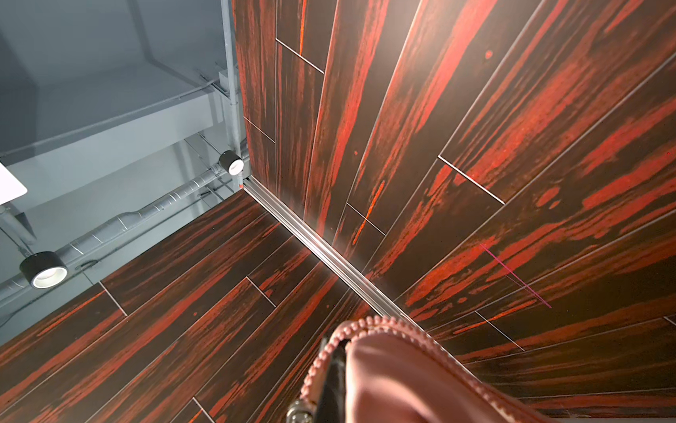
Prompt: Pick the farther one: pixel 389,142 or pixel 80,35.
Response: Pixel 80,35.

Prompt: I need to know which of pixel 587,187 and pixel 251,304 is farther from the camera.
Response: Pixel 251,304.

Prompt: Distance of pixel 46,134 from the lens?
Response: Roughly 170.5 cm.

